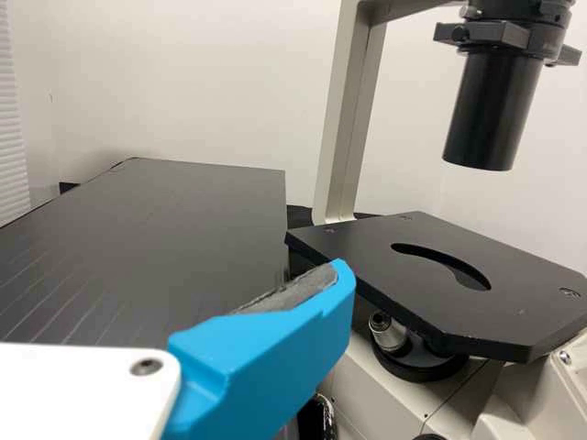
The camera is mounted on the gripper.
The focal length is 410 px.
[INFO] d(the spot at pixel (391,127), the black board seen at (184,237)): 0.74m
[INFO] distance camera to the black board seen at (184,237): 0.42m
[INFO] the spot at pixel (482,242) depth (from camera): 0.37m
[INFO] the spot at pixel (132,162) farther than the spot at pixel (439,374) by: 0.40m
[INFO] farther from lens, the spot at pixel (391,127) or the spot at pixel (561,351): the spot at pixel (391,127)
